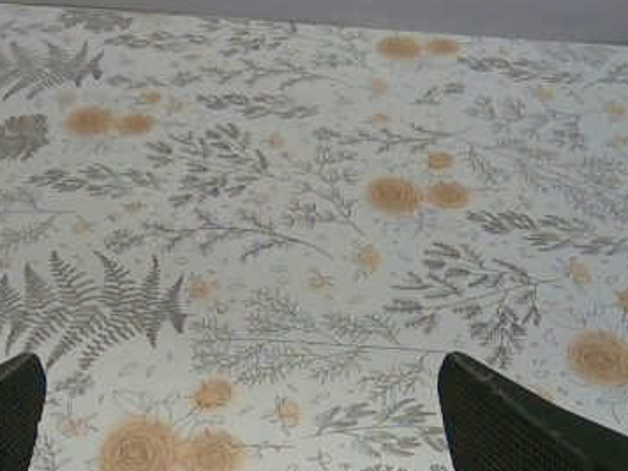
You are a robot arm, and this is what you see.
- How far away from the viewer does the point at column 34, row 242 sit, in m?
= 0.477
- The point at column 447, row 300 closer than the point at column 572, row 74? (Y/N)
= Y.
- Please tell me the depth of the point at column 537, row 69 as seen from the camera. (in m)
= 0.642
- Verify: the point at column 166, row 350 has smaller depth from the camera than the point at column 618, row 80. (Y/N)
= Y.
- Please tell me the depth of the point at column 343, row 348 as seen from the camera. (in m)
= 0.425
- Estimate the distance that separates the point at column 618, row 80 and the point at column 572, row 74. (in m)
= 0.038
